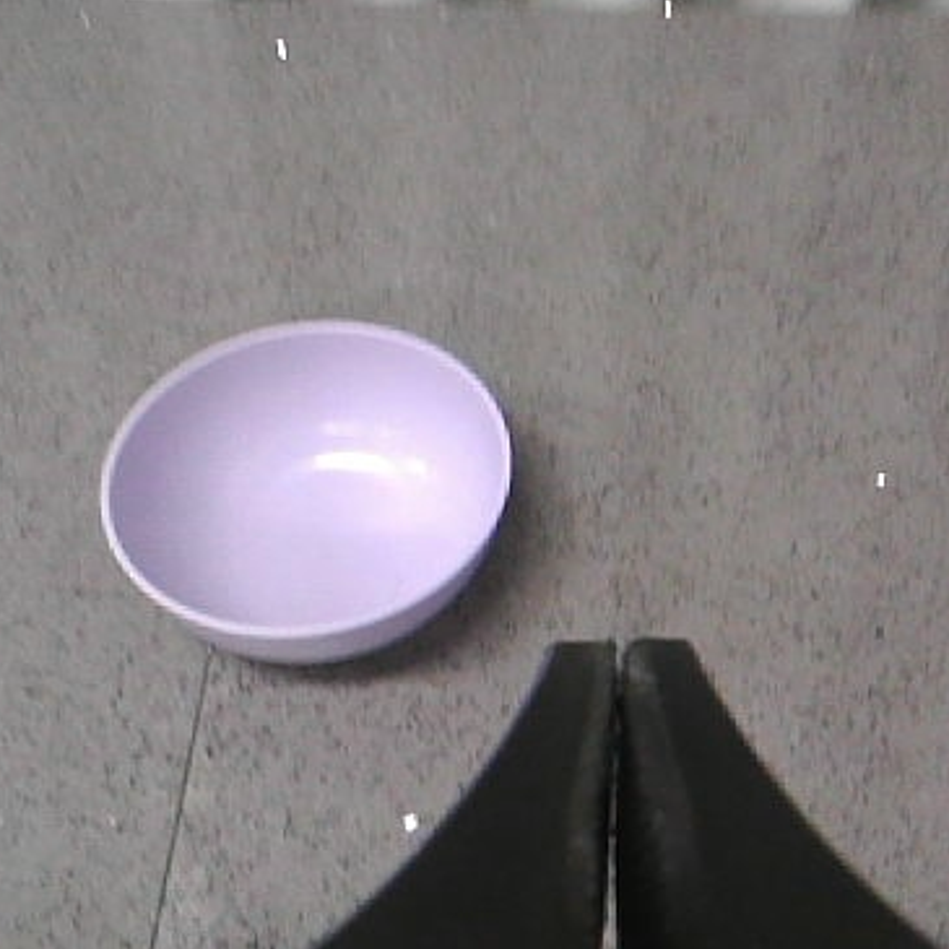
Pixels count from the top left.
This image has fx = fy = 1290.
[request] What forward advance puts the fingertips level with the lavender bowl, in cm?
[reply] 33.8 cm
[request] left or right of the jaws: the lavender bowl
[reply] left
